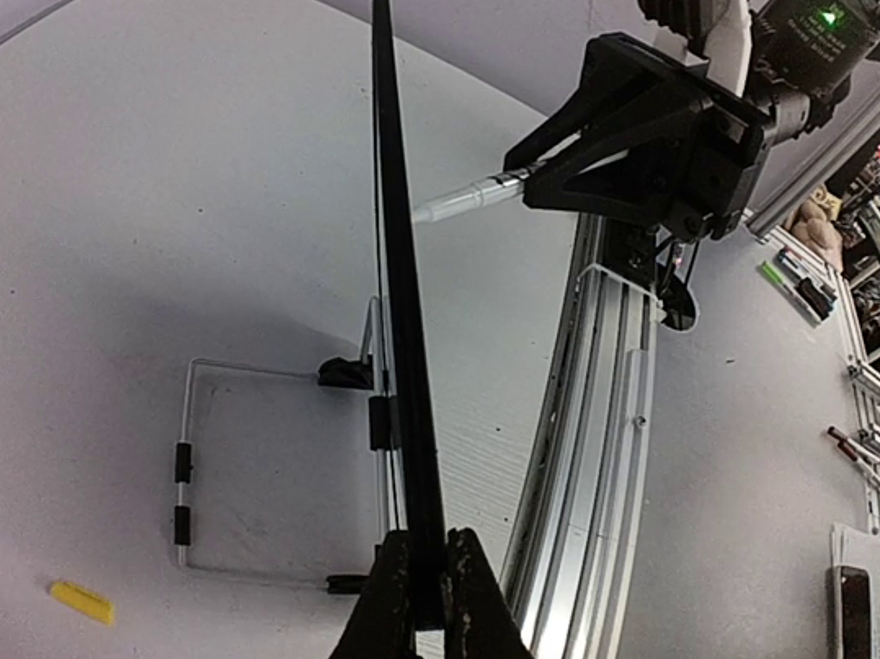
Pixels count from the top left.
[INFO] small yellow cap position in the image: x=80, y=601
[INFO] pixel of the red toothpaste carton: not in frame
